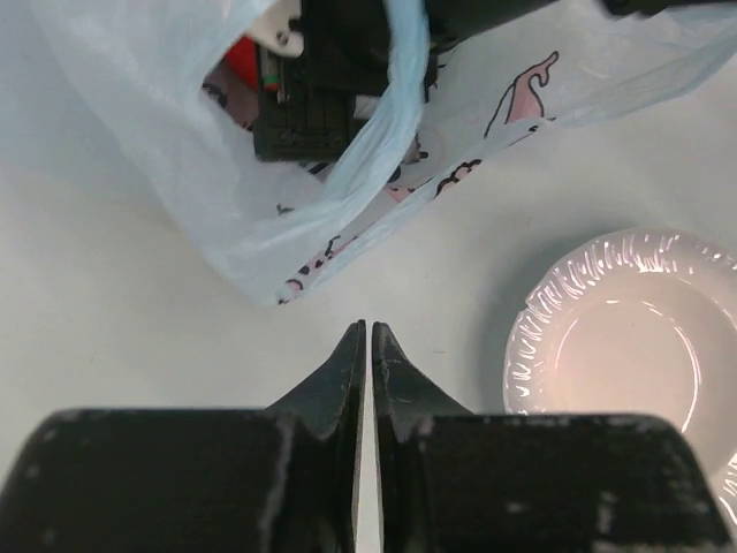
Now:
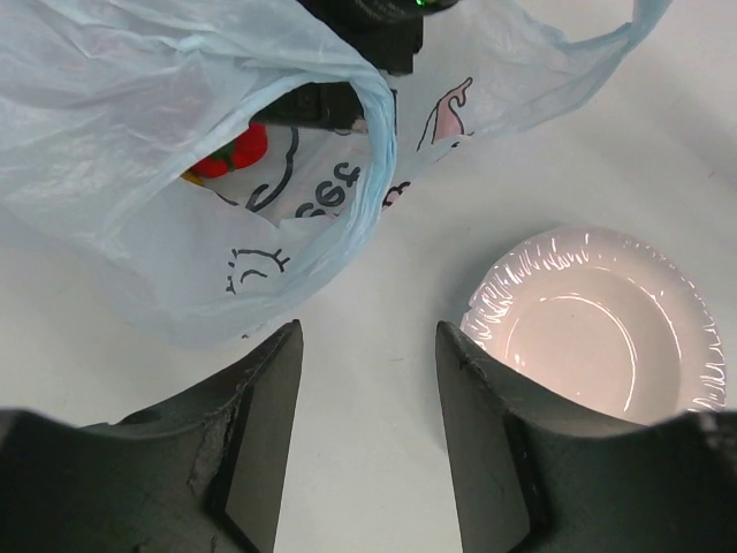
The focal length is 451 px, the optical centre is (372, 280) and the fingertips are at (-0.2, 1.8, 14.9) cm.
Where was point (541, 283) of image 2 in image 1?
[605, 286]
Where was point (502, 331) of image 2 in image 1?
[556, 333]
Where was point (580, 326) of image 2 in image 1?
[642, 337]
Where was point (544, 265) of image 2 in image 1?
[610, 267]
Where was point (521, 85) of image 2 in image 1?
[617, 61]
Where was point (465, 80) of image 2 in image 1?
[551, 54]
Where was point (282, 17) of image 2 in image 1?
out of view
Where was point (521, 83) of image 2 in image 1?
[617, 59]
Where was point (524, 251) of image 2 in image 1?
[592, 250]
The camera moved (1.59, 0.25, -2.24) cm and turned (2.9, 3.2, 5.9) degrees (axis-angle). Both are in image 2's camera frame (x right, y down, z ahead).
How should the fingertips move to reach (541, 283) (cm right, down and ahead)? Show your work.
Match in image 1: (605, 286)
Lens distortion: small
Corrected for the turn = (605, 286) rotated by (-2.9, -3.2, -5.9) degrees = (575, 286)
Parallax in x = 575 - 541 = 34 px
Pixels from centre = 575 - 372 = 203 px
Depth = (focal length * move right - pixels from centre * move ahead) / parallax = (451 * 1.59 - 203 * (-2.24)) / 34 = (717.09 - (-454.72)) / 34 = 1171.81 / 34 = 34.5 cm
Right of the camera = (x - centre x) * depth / focal length = (541 - 372) * 34.5 / 451 = 12.9 cm
Down from the camera = (y - centre y) * depth / focal length = (283 - 280) * 34.5 / 451 = 0.2 cm
Offset = (right, down, depth) - fingertips = (12.9, 0.2, 34.5) - (-0.2, 1.8, 14.9) = (13.1, -1.6, 19.6) cm
Between the fingers? no
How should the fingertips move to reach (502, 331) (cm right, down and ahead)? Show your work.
Match in image 1: (556, 333)
Lens distortion: small
Corrected for the turn = (556, 333) rotated by (-2.9, -3.2, -5.9) degrees = (534, 337)
Parallax in x = 534 - 502 = 32 px
Pixels from centre = 534 - 372 = 162 px
Depth = (focal length * move right - pixels from centre * move ahead) / parallax = (451 * 1.59 - 162 * (-2.24)) / 32 = (717.09 - (-362.88)) / 32 = 1079.97 / 32 = 33.7 cm
Right of the camera = (x - centre x) * depth / focal length = (502 - 372) * 33.7 / 451 = 9.7 cm
Down from the camera = (y - centre y) * depth / focal length = (331 - 280) * 33.7 / 451 = 3.8 cm
Offset = (right, down, depth) - fingertips = (9.7, 3.8, 33.7) - (-0.2, 1.8, 14.9) = (9.9, 2.0, 18.8) cm
Between the fingers? no
